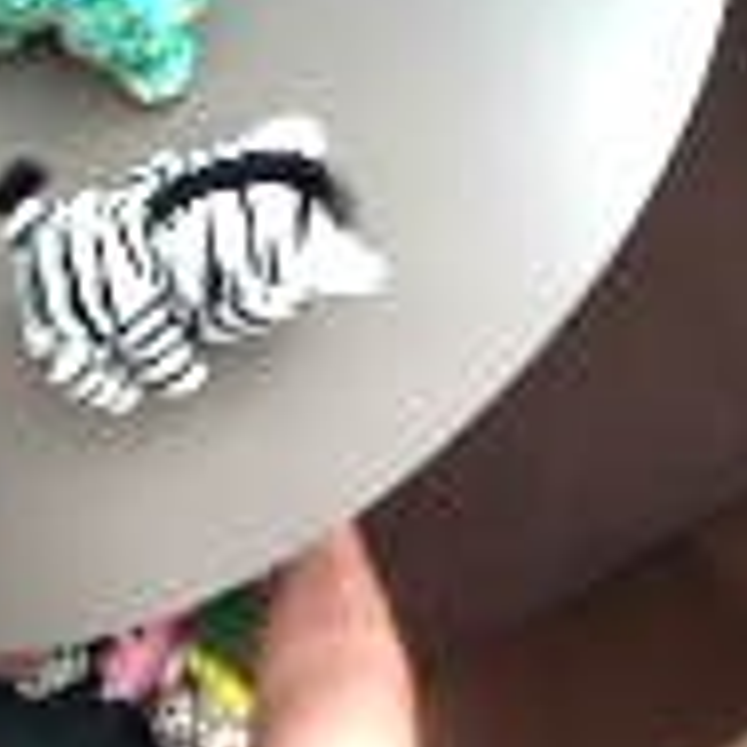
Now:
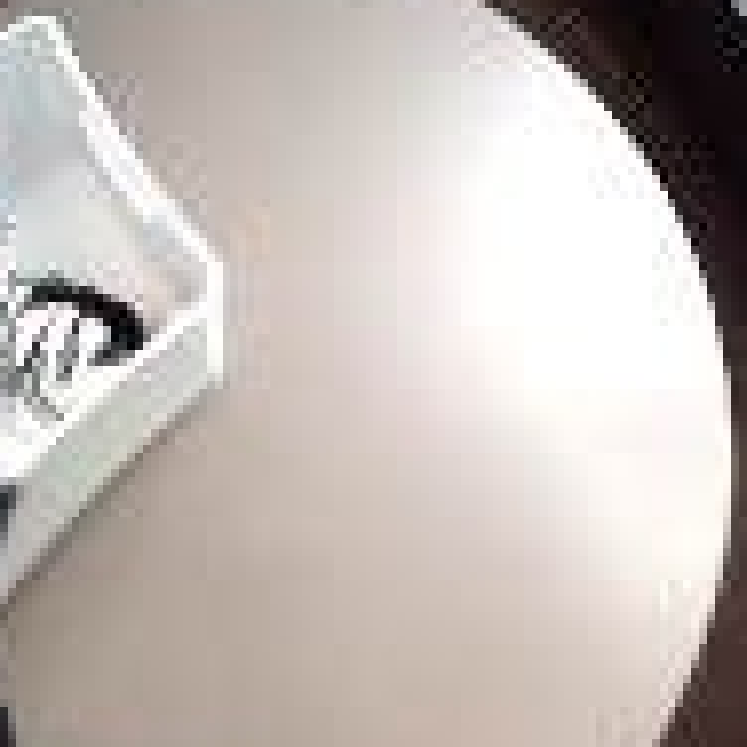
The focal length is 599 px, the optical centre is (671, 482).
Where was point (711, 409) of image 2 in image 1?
out of view
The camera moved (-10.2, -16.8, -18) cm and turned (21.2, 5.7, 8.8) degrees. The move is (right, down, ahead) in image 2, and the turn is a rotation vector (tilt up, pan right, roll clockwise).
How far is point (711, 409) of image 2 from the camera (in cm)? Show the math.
In image 1: out of view, so can't triangulate
Depth ≈ 59.9 cm
